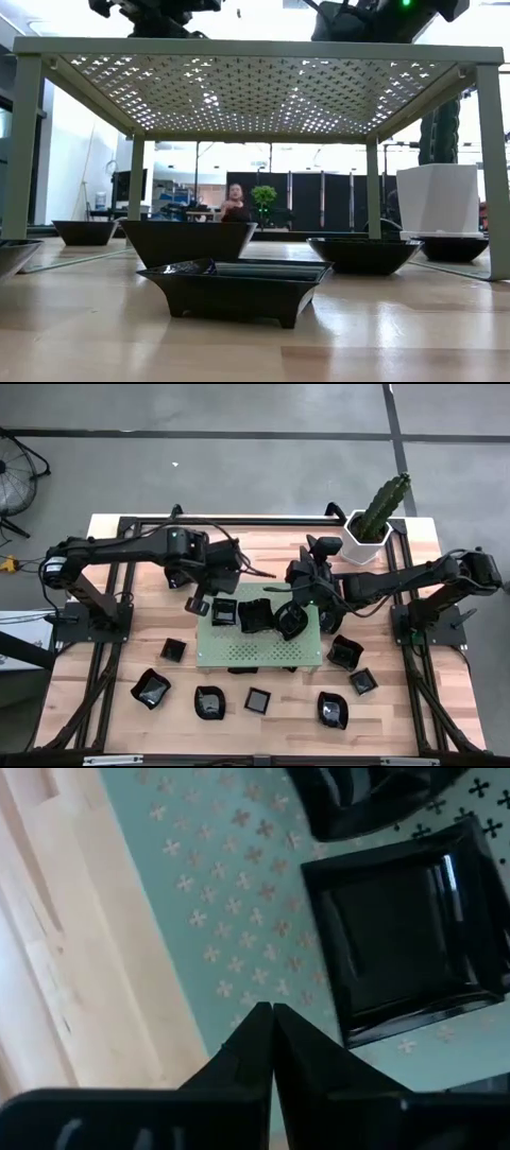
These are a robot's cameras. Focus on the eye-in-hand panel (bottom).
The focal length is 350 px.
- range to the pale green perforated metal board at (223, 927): 14.6 cm
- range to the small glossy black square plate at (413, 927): 13.6 cm
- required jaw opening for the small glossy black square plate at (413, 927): 7.2 cm
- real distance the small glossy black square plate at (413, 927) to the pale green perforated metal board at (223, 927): 7.7 cm
